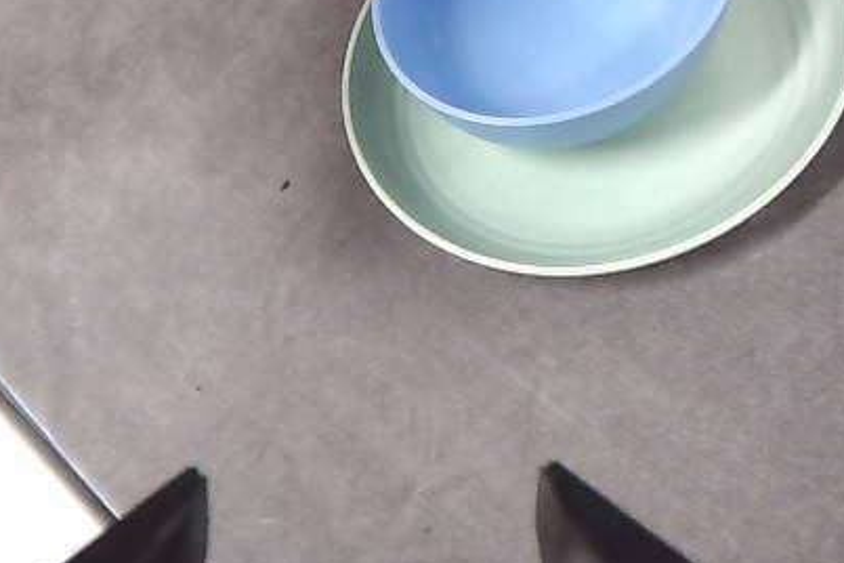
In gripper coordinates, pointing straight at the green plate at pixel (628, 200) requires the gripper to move down.
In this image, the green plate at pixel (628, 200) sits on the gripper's right.
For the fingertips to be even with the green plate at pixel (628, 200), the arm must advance 0.246m.
